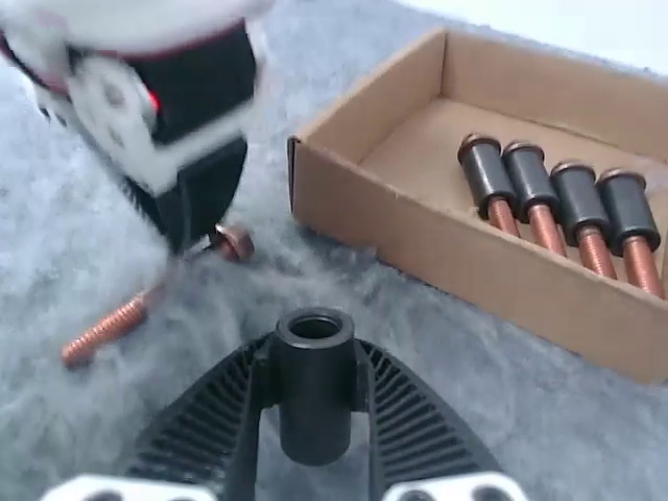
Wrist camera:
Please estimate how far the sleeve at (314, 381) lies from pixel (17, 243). around 152 mm
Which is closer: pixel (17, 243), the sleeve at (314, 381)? the sleeve at (314, 381)
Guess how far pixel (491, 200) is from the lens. around 212 mm
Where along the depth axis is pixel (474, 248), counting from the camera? around 162 mm
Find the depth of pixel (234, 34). around 113 mm
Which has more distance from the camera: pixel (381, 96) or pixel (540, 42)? pixel (540, 42)
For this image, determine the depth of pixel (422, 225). around 167 mm
